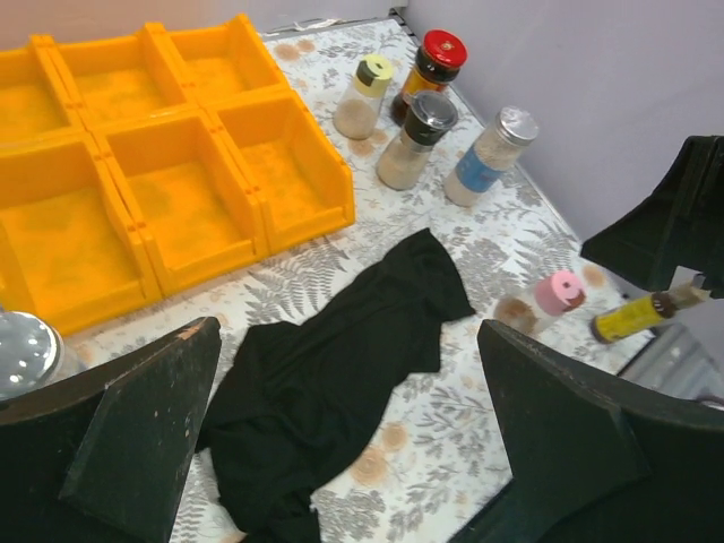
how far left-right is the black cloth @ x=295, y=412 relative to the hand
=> Left by 5.5 cm
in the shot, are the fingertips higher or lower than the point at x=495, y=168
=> Lower
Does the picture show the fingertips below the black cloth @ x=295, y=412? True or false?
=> False
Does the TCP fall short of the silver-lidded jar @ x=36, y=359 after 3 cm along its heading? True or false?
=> True
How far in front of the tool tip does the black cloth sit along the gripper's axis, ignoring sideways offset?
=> 9.3 cm
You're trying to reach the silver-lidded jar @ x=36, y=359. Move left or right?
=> Left
